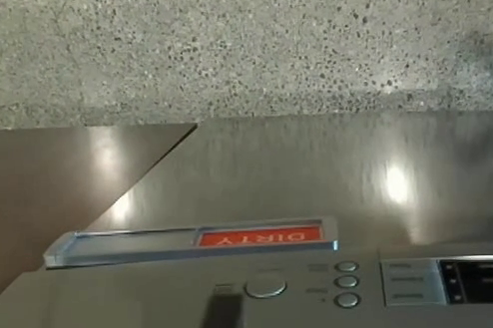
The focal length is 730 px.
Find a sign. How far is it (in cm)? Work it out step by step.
Position in the image: (301, 233)
Edges: (197, 241), (322, 233)
Size in the image = sqrt((322 - 197)**2 + (241 - 233)**2) = 125 px
Physical size ~ 7.8 cm
Distance = focal length * physical size / size in the image = 730 * 7.8 / 125 = 45.6 cm
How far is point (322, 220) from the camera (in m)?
0.475
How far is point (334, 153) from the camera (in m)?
0.768
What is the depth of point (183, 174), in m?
0.687
